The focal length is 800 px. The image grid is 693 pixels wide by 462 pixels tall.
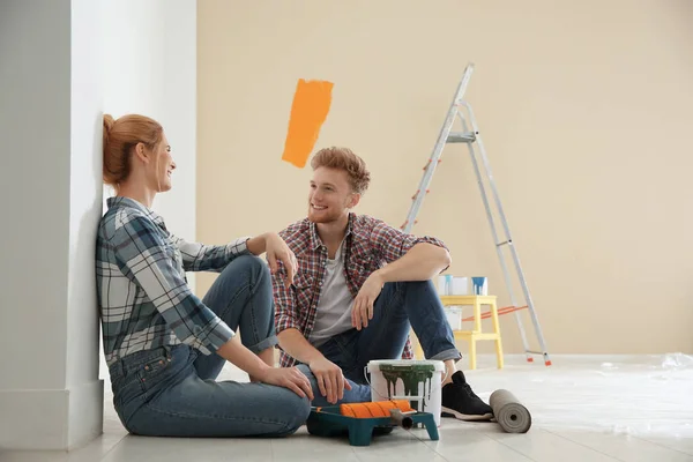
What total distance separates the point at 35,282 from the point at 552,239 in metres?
3.98

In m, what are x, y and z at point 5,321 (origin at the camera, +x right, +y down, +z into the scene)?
(-0.72, 0.19, 1.69)

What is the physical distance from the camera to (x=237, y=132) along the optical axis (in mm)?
5082

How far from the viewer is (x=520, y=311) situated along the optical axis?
5039 mm

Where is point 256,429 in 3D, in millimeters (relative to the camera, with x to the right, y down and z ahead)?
(-205, 454, 1826)

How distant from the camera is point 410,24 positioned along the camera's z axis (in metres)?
5.20

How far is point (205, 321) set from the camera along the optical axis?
170 cm

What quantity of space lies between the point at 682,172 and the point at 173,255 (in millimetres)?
4264

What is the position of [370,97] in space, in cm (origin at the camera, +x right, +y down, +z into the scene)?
(15, -86, 514)

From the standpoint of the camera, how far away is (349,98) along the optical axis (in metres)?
5.13

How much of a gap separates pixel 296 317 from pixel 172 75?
9.54 feet

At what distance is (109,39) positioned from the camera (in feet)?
10.2

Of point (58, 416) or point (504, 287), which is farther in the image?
point (504, 287)

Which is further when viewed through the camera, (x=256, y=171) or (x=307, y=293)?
(x=256, y=171)

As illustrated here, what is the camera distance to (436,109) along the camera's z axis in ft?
17.0

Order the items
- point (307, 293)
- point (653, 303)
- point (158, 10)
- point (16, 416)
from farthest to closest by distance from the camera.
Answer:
point (653, 303) → point (158, 10) → point (307, 293) → point (16, 416)

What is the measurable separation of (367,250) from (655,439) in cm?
92

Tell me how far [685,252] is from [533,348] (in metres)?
1.19

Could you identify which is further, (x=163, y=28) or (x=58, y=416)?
(x=163, y=28)

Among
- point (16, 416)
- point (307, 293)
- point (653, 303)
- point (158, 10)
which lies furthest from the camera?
point (653, 303)

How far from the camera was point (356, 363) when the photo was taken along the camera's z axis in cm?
230

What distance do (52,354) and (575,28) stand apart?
4479 millimetres

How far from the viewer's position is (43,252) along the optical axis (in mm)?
1697
